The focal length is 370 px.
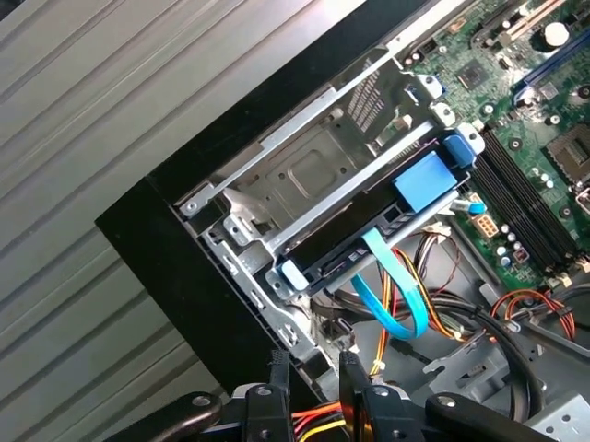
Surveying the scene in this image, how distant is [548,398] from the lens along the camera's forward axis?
0.763ft

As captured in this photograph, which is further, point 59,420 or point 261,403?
point 59,420

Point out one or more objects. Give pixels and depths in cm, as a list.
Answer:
- disk (343, 221): 19.2 cm

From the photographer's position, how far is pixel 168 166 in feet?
0.570

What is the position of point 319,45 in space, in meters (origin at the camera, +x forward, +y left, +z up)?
(0.169, -0.011, 0.084)

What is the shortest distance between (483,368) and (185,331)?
0.240m

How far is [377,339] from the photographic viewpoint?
1.140ft

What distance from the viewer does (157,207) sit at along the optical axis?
0.574 ft

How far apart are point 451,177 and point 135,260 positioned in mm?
163

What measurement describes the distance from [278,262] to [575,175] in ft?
0.955

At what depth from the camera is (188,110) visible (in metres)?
0.351

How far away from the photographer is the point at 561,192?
12.59 inches

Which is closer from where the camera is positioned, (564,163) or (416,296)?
(416,296)

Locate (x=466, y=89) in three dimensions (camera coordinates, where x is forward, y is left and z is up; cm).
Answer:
(32.1, -15.2, 12.1)

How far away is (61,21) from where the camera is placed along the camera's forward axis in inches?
13.76

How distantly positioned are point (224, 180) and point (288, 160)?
0.166 m

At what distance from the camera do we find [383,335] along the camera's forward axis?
26.5cm

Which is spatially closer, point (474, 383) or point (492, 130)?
point (474, 383)
